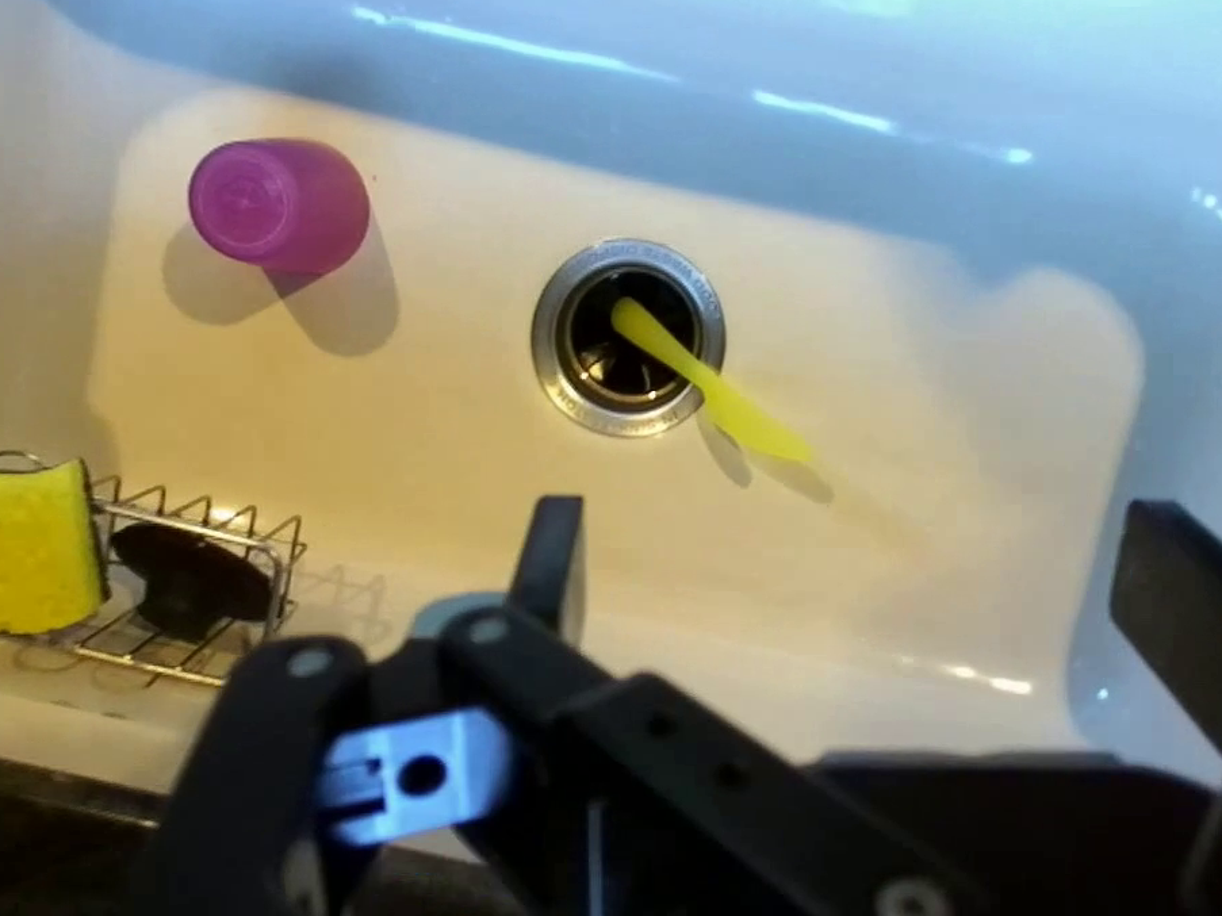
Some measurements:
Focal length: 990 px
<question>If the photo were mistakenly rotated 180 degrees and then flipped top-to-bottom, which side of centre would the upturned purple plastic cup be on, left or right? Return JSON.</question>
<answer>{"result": "right"}</answer>
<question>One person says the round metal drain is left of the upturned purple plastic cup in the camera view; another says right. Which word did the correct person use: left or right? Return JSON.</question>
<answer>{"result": "right"}</answer>
